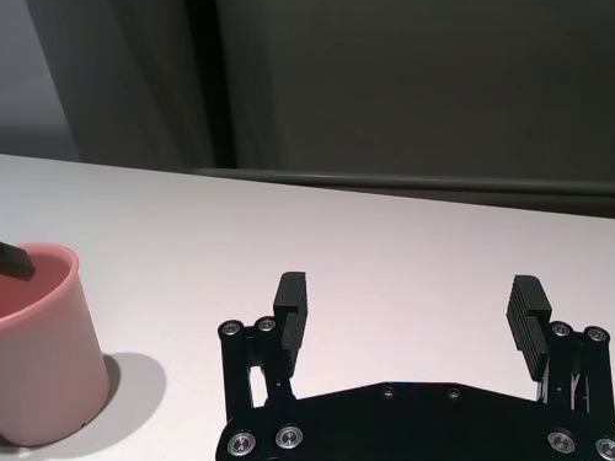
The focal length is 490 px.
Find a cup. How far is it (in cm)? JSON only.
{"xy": [44, 379], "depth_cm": 22.0}
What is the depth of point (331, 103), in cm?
91.4
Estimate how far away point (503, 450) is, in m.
0.101
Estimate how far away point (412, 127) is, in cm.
92.0
